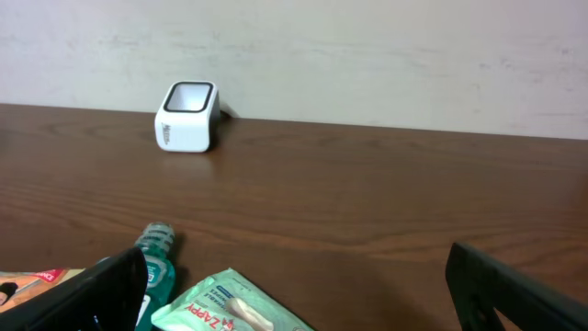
the Listerine bottle @ <153, 243> distance from fingertips	23.0 centimetres.
wrist frame vert delta from the tool axis to the pale green pack @ <195, 313>	11.7 centimetres down.
gripper aim correction toward the packet @ <23, 285>	20.1 centimetres to the left, 10.4 centimetres down.
